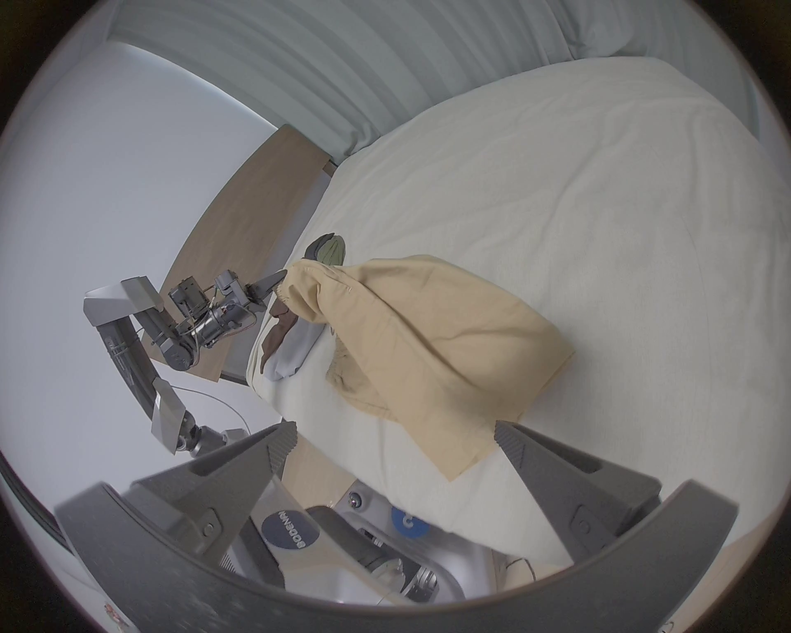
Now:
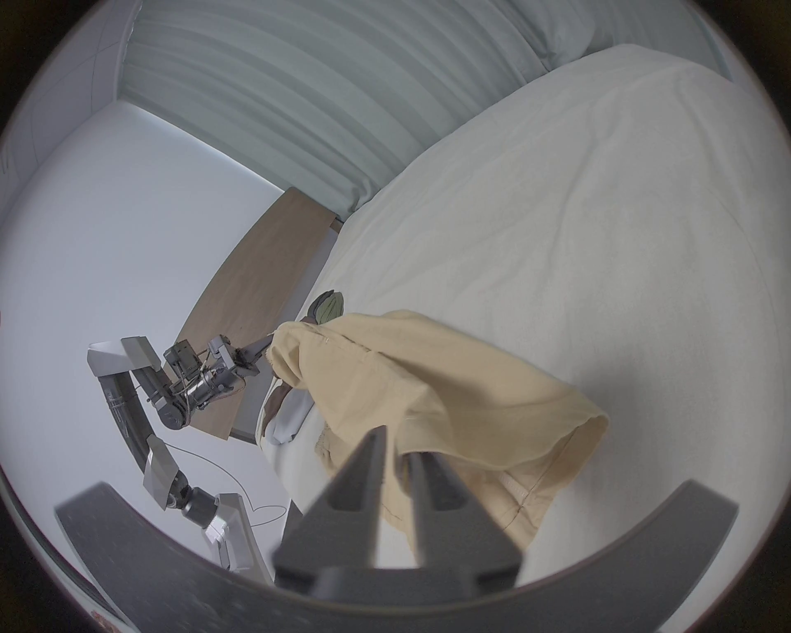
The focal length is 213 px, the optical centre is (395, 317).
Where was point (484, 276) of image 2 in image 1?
[490, 237]
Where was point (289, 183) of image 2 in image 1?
[284, 120]
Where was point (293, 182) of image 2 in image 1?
[289, 120]
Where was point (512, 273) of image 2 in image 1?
[513, 238]
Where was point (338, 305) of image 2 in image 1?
[340, 248]
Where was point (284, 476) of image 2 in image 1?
[287, 407]
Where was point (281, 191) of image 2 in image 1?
[274, 127]
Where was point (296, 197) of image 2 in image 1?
[291, 135]
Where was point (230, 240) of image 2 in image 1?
[219, 177]
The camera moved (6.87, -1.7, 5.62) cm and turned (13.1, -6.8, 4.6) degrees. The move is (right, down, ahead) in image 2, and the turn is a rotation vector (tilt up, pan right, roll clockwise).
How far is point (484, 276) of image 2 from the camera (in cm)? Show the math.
In image 1: (490, 237)
Lens distortion: too large to triangulate
Depth: about 27.0 cm
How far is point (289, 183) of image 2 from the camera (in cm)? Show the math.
In image 1: (284, 120)
Lens distortion: too large to triangulate
Depth: about 119.7 cm
